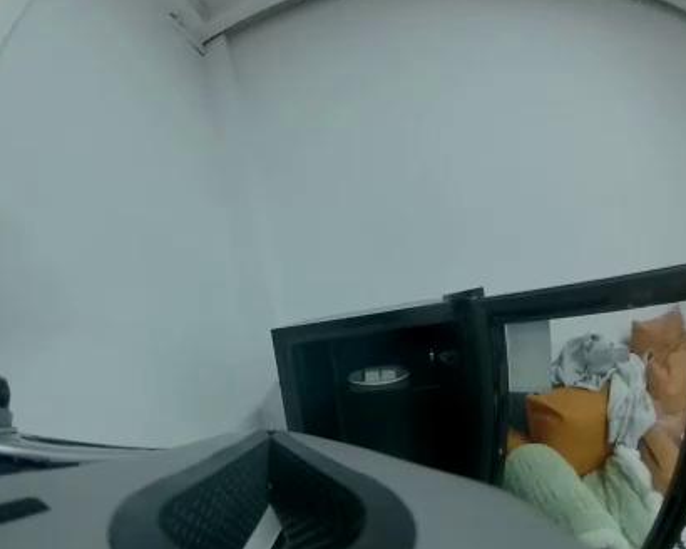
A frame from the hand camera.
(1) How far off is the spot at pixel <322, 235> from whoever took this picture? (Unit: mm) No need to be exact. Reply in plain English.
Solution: It's about 927 mm away.
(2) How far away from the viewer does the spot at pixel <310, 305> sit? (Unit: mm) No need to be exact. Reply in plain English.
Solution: The depth is 909 mm.
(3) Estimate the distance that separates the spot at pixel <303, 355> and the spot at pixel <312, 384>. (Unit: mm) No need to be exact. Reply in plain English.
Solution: Roughly 77 mm in a straight line.
